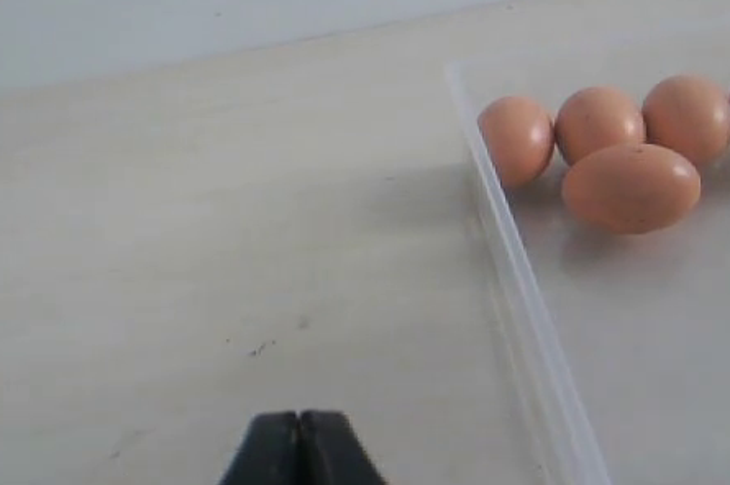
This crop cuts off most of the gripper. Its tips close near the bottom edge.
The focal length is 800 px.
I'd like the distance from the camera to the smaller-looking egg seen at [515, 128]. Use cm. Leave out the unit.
40.2
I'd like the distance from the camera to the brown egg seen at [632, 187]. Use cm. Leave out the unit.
36.0
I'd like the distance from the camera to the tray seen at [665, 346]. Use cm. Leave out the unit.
33.3
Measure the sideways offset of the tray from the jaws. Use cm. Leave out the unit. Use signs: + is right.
+15.2
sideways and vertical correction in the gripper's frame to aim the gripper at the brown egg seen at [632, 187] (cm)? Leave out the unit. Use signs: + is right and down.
+15.0, +2.6
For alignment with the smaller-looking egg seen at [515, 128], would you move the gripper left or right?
right
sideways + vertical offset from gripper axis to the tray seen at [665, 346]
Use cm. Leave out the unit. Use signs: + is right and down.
+15.2, +7.9
